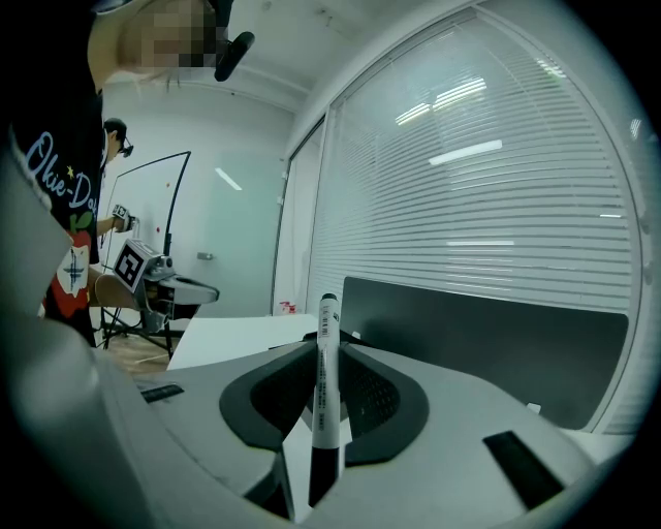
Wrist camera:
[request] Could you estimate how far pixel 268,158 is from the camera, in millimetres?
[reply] 1608 millimetres.
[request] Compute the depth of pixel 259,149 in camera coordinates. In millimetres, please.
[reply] 1559 millimetres.
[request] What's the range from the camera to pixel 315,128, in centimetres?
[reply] 119.6 centimetres.
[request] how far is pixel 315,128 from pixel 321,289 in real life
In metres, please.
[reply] 1.463 metres.
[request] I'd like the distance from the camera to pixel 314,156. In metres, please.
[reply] 1.375 metres.
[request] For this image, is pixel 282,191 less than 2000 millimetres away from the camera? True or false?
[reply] True.
